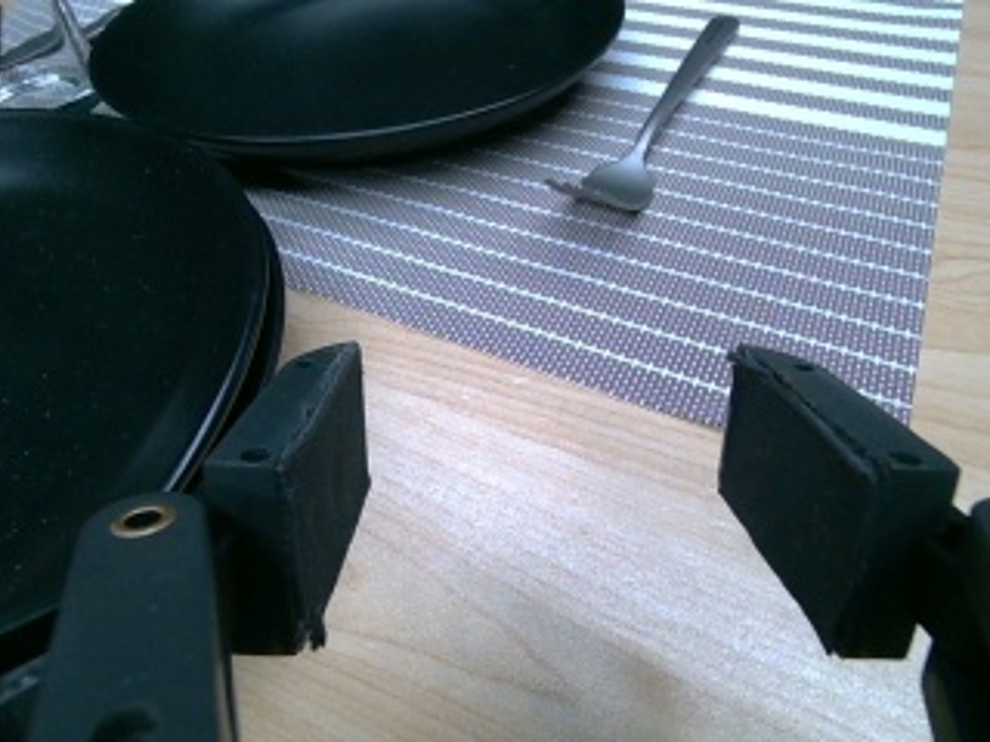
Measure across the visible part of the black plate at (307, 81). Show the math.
True span ≈ 17.2 cm
Opposite edges: (94, 80), (570, 80)
Span in the image = 570 - 94 = 476 px
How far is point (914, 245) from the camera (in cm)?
19.9
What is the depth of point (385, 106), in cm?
25.6
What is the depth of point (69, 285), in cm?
17.9
